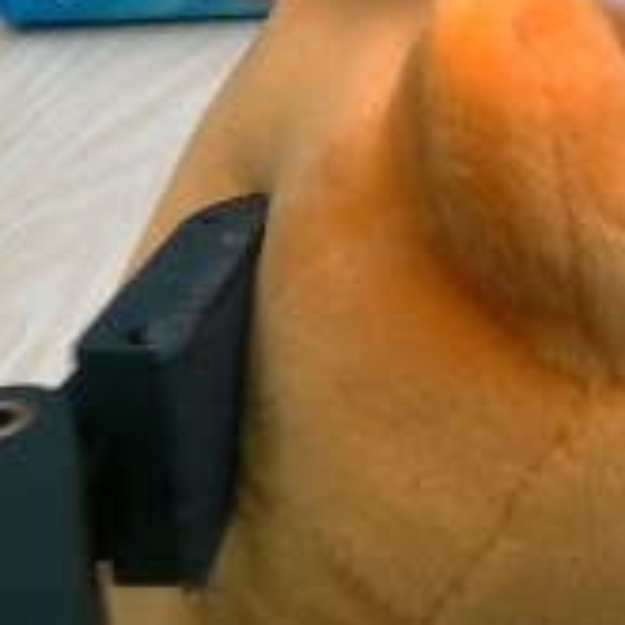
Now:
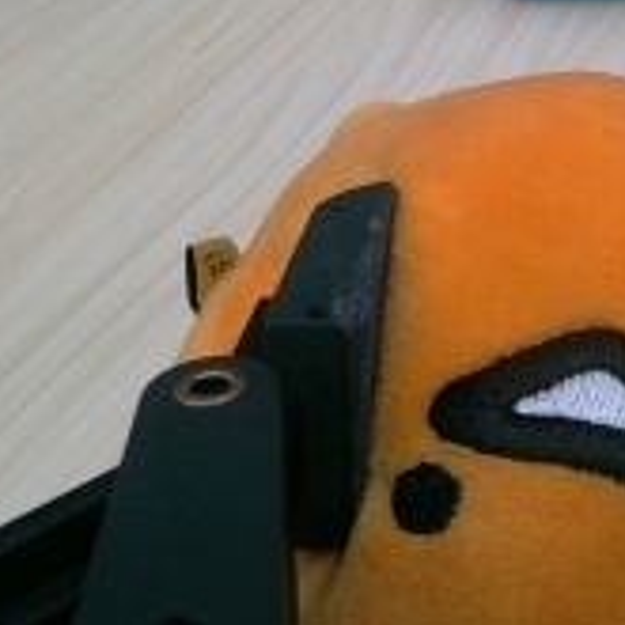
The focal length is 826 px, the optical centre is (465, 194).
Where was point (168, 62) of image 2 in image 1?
out of view
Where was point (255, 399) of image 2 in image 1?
on the gripper
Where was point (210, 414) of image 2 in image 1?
on the gripper
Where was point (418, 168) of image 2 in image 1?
moved
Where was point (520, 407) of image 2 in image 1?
moved
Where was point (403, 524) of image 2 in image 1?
moved
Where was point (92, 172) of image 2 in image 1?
out of view
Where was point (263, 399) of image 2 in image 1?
on the gripper
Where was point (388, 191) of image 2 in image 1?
on the gripper
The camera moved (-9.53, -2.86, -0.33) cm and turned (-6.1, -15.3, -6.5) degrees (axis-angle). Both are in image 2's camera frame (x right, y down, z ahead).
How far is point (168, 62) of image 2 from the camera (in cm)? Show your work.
In image 1: out of view, so can't triangulate
Depth by eye ~ 32.7 cm
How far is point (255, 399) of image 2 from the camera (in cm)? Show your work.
In image 1: it moves with the camera, so can't triangulate
Depth by eye ~ 6.7 cm
